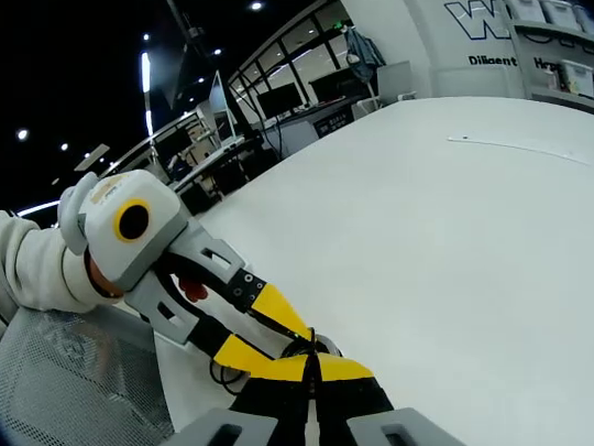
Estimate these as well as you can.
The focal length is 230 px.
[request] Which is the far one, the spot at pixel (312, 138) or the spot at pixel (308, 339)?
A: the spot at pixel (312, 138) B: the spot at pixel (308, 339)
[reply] A
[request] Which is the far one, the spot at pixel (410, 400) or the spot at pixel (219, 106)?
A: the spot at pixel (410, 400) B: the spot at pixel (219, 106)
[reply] B
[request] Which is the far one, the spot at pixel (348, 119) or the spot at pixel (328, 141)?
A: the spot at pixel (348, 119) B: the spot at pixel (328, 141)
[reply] A
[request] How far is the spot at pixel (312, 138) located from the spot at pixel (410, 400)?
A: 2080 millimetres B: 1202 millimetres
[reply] A
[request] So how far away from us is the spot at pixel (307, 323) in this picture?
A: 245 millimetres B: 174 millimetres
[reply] B
